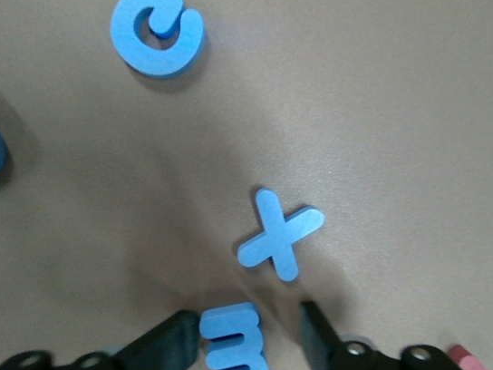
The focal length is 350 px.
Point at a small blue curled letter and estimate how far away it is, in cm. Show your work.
Pixel: (153, 0)
Edge pixels: (126, 61), (183, 4)
Size in the image = sqrt((183 - 126)^2 + (61 - 4)^2) = 81 px
Physical size ≈ 2.9 cm
Distance from the camera = focal length * physical size / size in the image = 350 * 2.9 / 81 = 12.5 cm
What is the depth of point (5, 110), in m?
0.127
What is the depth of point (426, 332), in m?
0.156
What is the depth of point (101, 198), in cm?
13.4
